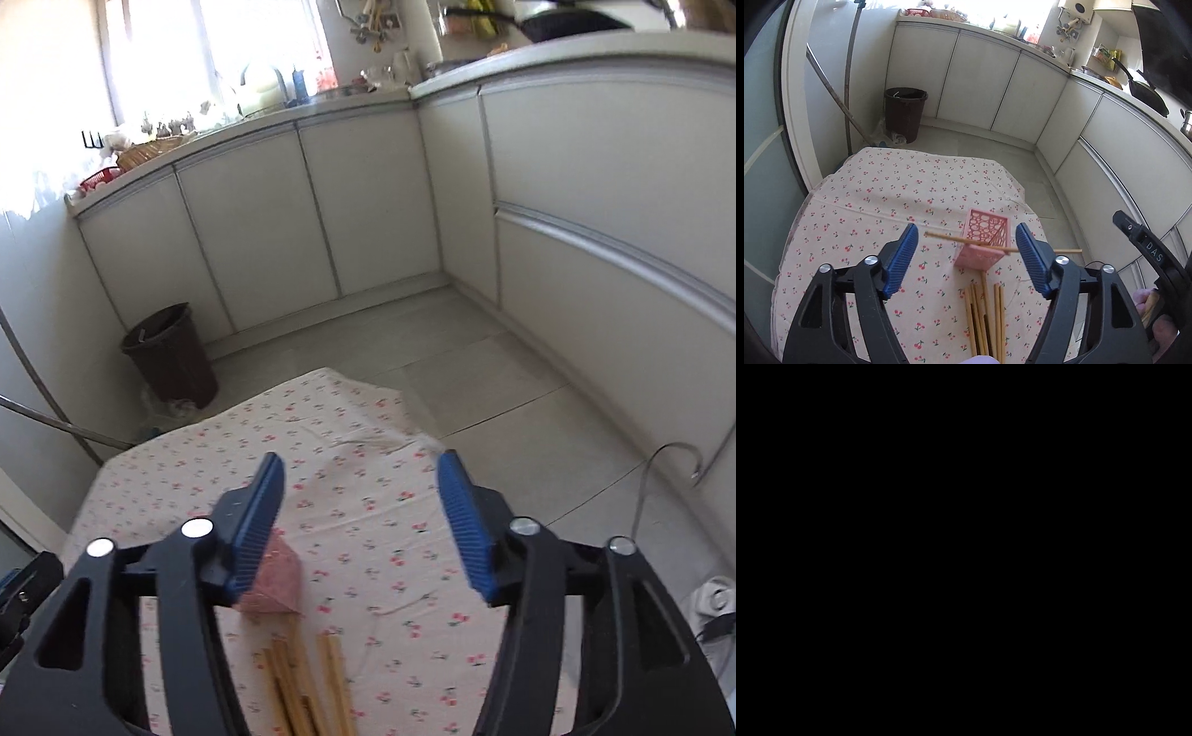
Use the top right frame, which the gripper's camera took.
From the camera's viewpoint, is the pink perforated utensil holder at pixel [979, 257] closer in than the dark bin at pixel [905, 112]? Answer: yes
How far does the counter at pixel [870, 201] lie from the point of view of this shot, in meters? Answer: approx. 0.350m
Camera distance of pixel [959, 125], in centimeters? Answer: approx. 120.1cm
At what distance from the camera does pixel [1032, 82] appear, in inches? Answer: approx. 38.0in
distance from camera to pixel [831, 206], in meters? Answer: approx. 0.302m
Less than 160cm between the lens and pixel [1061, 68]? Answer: yes
